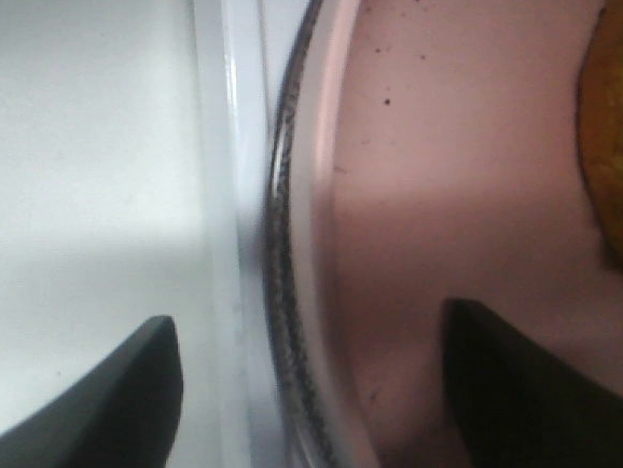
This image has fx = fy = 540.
- the spot at pixel 303,319 camera distance: 9.6 centimetres
- the spot at pixel 479,341 camera distance: 10.7 centimetres
- the spot at pixel 454,187 camera distance: 12.5 centimetres
- the spot at pixel 338,388 camera distance: 8.9 centimetres
- the spot at pixel 91,17 camera distance: 14.3 centimetres
- the spot at pixel 613,201 camera distance: 13.0 centimetres
